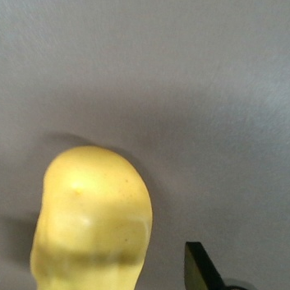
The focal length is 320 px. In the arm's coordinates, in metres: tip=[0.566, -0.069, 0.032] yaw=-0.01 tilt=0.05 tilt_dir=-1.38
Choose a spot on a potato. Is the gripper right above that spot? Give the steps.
Potato: pixel (90, 235)
Where the gripper would land: (91, 263)
Error right in the picture ≈ 0.002 m
Error up in the picture ≈ 0.026 m
Picture right, in the arm's axes = (cos(yaw), sin(yaw)) = (cos(-0.01), sin(-0.01)) = (1.000, -0.010)
Picture up, in the arm's axes = (-sin(yaw), cos(yaw)) = (0.010, 1.000)
Move = error right × picture right + error up × picture up = 0.002 × (1.000, -0.010) + 0.026 × (0.010, 1.000) = (0.002, 0.026) m
Goal = tip + move = (0.566, -0.069) + (0.002, 0.026) = (0.568, -0.043) m
Length of the move = √(0.002² + 0.026²) = 0.026 m
Lined up (within 0.02 m)? 0.026 ≥ 0.02, so no
